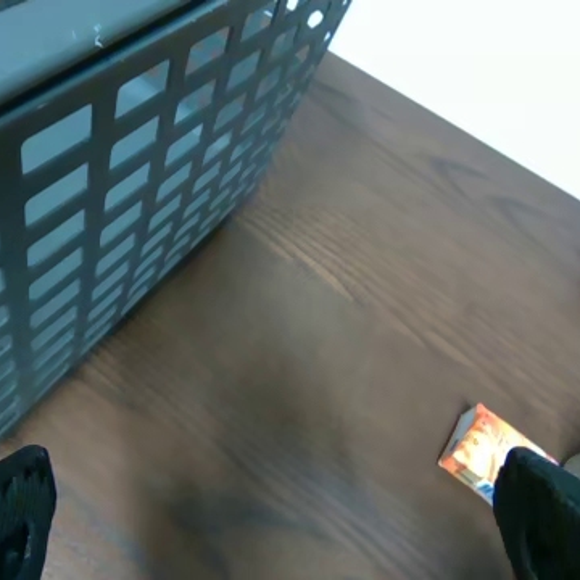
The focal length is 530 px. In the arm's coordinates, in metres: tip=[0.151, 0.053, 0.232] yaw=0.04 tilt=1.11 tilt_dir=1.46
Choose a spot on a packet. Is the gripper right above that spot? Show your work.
Packet: at (485, 448)
Where the gripper would land: below the image
Gap right in the image ≈ 0.218 m
Gap up in the image ≈ 0.098 m
Image right, in the arm's axes = (cos(yaw), sin(yaw)) = (cos(0.04), sin(0.04)) = (0.999, 0.040)
Image up, in the arm's axes = (-sin(yaw), cos(yaw)) = (-0.040, 0.999)
Move = gap right × image right + gap up × image up = 0.218 × (0.999, 0.040) + 0.098 × (-0.040, 0.999) = (0.214, 0.107) m
New position = tip + move = (0.151, 0.053) + (0.214, 0.107) = (0.365, 0.160) m
Length of the move = √(0.214² + 0.107²) = 0.239 m
Lined up (within 0.02 m)? 0.239 ≥ 0.02, so no
